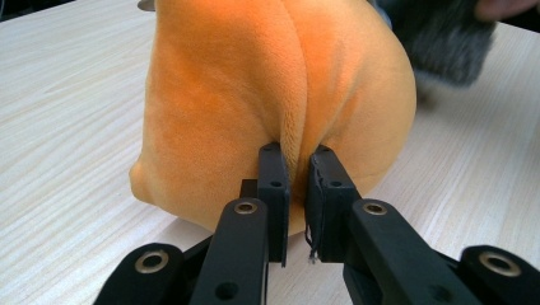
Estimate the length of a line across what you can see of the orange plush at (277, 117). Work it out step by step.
Real span ≈ 11.6 cm
Edges: (144, 117), (413, 117)
Span in the image = 413 - 144 = 269 px
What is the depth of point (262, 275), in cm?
5.2
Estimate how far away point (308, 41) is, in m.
0.09
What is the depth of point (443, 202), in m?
0.17
